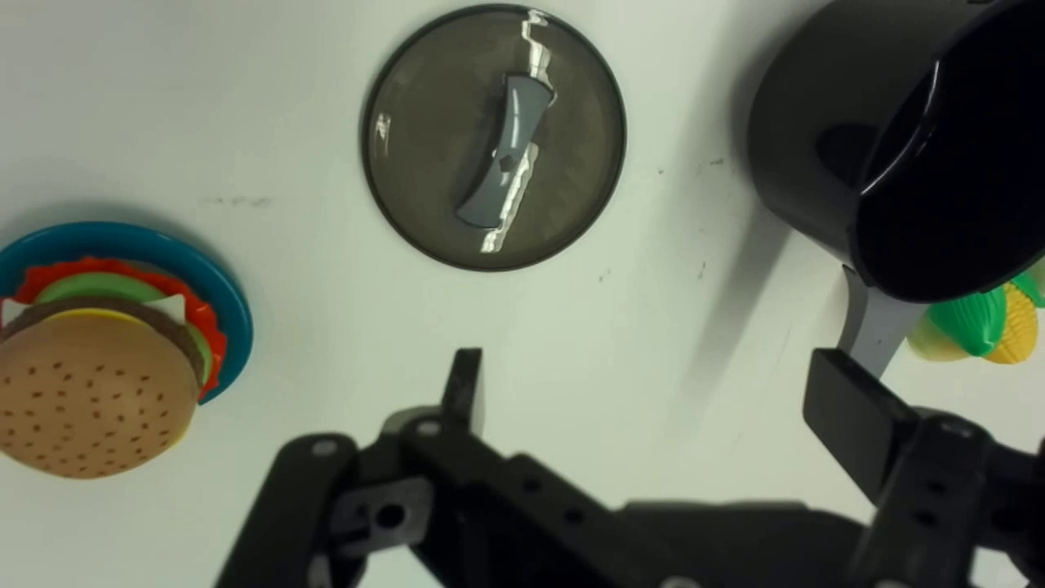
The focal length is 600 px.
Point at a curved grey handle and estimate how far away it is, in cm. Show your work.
Location: (527, 95)
Endpoints: (477, 226), (532, 79)
Span in pixels = √((532 - 477)² + (226 - 79)²) = 157 px
Real span ≈ 6.6 cm
Distance from the camera = focal length × real span / span in pixels = 600 × 6.6 / 157 = 25.2 cm
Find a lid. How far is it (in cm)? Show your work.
Location: (495, 115)
Endpoints: (363, 138), (624, 138)
Span in pixels = 624 - 363 = 261 px
Real span ≈ 11.1 cm
Distance from the camera = focal length × real span / span in pixels = 600 × 11.1 / 261 = 25.5 cm
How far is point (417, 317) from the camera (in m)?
0.29
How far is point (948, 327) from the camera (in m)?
0.30
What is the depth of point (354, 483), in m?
0.11
